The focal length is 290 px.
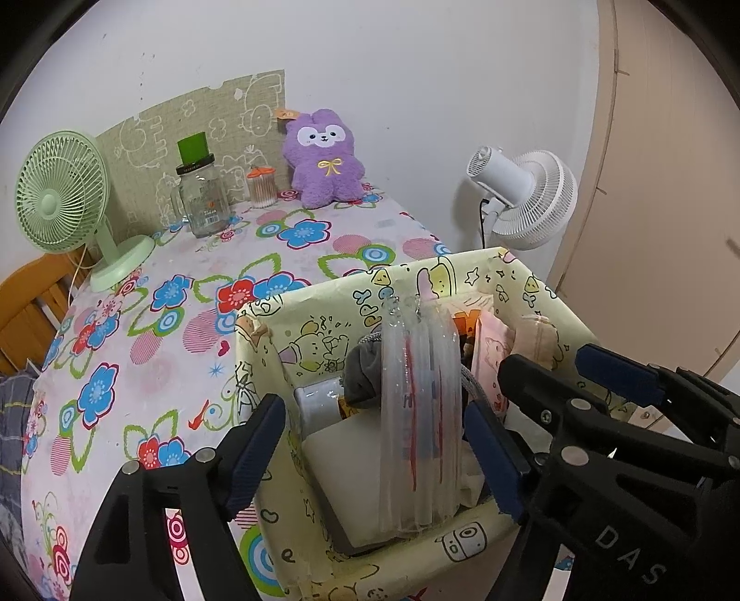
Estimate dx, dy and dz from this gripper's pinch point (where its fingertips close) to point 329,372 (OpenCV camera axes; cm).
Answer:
(-3.2, 0.2, 7.6)

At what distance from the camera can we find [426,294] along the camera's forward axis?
0.19 m

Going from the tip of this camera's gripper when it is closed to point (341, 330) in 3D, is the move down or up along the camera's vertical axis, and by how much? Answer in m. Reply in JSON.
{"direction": "up", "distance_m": 0.030}

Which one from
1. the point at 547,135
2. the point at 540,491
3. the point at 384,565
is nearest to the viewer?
the point at 540,491

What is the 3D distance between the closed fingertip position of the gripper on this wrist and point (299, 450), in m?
0.06

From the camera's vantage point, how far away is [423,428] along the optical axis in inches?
4.28

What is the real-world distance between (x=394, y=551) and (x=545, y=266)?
1.32 metres

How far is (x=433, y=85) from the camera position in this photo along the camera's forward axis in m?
0.49

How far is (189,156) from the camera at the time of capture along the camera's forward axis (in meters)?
0.33

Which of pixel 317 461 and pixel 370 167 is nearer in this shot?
pixel 317 461

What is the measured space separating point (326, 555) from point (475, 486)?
83 millimetres

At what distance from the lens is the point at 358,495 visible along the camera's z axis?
0.12 m

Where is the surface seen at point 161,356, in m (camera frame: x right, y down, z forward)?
(-0.233, 0.037, 0.248)

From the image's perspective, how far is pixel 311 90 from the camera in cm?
42.6

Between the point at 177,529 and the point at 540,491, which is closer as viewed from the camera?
the point at 540,491

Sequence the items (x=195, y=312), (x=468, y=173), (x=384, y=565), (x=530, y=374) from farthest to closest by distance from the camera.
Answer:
(x=468, y=173) → (x=195, y=312) → (x=530, y=374) → (x=384, y=565)

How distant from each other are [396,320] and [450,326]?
0.03 m

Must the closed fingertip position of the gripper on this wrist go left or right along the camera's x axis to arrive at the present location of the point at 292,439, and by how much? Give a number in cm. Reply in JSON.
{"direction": "left", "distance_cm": 4.5}

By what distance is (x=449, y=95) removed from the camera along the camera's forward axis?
51.5 cm

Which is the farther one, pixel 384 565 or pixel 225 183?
pixel 225 183

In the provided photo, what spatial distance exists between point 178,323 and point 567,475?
0.36m

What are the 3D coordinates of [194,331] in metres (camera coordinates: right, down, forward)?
(-0.199, 0.009, 0.273)

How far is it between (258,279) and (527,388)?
12.70 inches

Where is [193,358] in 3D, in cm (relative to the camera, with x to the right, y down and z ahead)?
(-18.3, 3.6, 24.7)

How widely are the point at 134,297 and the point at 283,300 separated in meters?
0.36

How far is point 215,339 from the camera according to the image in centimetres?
26.5

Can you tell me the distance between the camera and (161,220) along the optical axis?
0.48 m
